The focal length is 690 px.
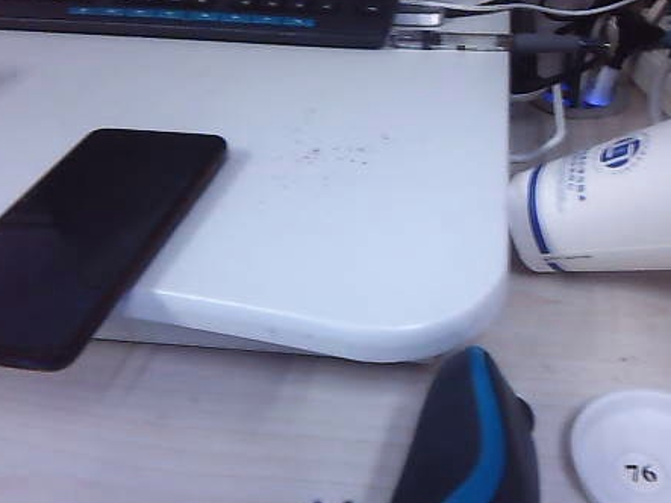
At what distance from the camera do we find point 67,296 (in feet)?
0.864

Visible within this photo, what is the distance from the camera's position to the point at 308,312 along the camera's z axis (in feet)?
0.875

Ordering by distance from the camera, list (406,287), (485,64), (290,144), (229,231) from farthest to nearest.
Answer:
(485,64), (290,144), (229,231), (406,287)

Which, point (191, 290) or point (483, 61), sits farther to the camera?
point (483, 61)

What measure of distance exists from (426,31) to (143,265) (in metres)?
0.293

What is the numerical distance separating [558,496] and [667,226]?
0.121 metres

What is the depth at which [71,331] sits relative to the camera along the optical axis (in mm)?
248

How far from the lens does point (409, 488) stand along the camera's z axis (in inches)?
8.28

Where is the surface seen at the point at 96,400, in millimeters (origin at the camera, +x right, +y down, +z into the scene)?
(-103, 65, 313)

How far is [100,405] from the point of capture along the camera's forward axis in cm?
31.0

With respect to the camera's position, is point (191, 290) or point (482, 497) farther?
point (191, 290)

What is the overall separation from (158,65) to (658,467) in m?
0.380

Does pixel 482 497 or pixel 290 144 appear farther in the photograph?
pixel 290 144

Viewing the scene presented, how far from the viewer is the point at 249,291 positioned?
0.279 m

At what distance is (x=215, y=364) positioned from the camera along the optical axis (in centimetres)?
32.4

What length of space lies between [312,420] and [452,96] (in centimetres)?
22.1

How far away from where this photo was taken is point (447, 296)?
10.60 inches

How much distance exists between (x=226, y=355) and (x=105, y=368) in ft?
0.177

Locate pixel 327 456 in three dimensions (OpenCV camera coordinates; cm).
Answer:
(-0.3, 8.2, 27.9)

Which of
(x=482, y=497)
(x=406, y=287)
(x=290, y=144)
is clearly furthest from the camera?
(x=290, y=144)

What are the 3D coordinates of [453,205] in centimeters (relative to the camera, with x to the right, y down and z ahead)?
(5.6, -2.2, 32.1)

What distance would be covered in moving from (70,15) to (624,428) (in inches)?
17.69

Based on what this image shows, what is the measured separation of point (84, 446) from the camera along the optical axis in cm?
29.4
